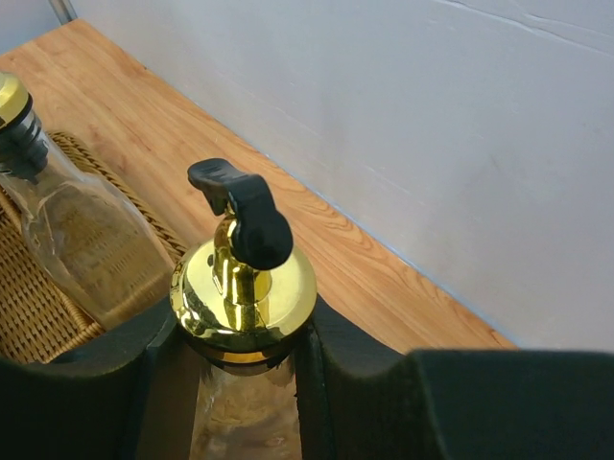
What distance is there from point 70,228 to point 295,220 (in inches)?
10.83

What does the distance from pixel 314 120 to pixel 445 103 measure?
0.141 metres

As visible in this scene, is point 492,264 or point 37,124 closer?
point 37,124

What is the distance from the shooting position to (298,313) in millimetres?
99

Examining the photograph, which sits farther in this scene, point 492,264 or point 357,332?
point 492,264

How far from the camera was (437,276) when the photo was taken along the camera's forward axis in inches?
14.81

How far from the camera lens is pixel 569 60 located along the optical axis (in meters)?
0.197

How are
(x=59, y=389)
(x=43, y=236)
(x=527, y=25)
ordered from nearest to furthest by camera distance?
(x=59, y=389), (x=43, y=236), (x=527, y=25)

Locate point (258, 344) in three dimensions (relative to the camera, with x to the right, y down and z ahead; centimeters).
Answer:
(-1.1, 2.6, 9.4)

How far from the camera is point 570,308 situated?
286 millimetres

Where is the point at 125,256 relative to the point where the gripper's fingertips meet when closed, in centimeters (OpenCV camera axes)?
(-7.0, -0.5, 5.3)

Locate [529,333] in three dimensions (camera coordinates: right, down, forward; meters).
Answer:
(0.167, 0.079, 0.330)

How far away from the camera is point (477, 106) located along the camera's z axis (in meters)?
0.246

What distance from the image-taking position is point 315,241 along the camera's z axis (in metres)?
0.419

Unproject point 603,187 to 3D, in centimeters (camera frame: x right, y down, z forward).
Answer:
(14.8, -2.1, 22.1)

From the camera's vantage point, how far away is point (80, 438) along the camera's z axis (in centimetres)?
5.3

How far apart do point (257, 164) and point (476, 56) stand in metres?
0.302

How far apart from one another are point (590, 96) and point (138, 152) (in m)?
0.470

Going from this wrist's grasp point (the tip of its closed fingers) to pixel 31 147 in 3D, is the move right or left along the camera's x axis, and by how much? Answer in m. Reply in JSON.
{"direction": "left", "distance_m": 0.088}

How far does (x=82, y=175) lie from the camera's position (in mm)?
184

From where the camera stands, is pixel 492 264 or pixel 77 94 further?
pixel 77 94

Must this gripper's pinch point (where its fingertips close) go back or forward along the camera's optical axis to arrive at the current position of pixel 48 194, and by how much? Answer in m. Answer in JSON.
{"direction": "forward", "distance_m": 0.021}

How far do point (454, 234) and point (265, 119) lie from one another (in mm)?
232

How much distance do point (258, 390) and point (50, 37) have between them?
860 millimetres

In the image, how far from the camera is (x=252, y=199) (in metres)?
0.076

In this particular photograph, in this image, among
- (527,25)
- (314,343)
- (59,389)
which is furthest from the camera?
(527,25)

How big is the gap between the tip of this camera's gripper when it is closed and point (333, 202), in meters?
0.301
